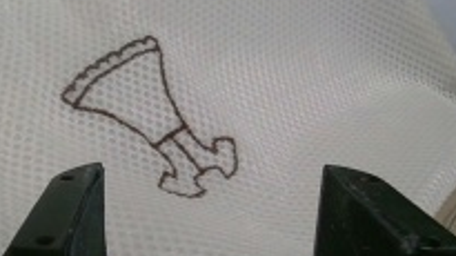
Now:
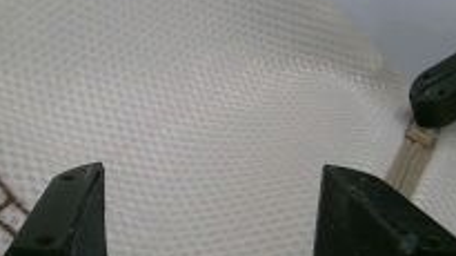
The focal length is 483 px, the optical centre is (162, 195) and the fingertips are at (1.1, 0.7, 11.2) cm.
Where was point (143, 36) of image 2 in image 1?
[285, 23]
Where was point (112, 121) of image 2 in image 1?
[255, 86]
